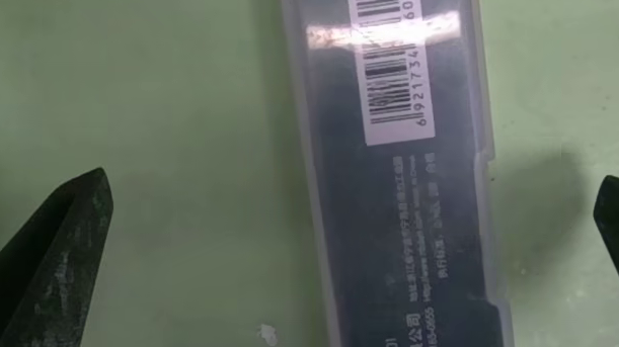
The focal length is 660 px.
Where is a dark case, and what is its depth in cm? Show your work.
Pixel: (397, 219)
Edges: (314, 226), (489, 206)
Size in the image = √((489 − 314)² + (226 − 206)²) = 176 px
Physical size ≈ 3.4 cm
Depth = focal length × physical size / size in the image = 660 × 3.4 / 176 = 12.8 cm
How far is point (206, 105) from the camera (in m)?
0.137
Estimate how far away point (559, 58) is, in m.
0.132
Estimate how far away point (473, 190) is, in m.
0.124
